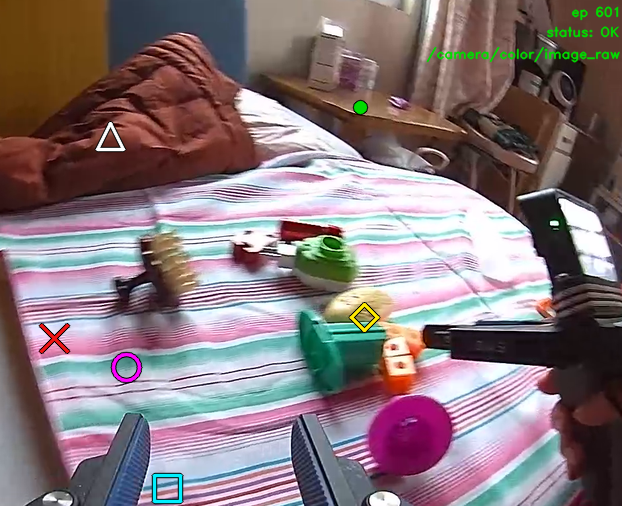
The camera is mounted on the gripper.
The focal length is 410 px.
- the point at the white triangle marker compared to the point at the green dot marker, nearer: the point at the white triangle marker
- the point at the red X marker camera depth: 250 millimeters
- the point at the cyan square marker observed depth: 185 millimeters
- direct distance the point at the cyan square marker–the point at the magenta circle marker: 97 millimeters
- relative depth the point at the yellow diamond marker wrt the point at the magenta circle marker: 82 millimeters
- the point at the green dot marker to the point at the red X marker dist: 1036 millimeters
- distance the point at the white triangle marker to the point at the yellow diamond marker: 363 millimeters
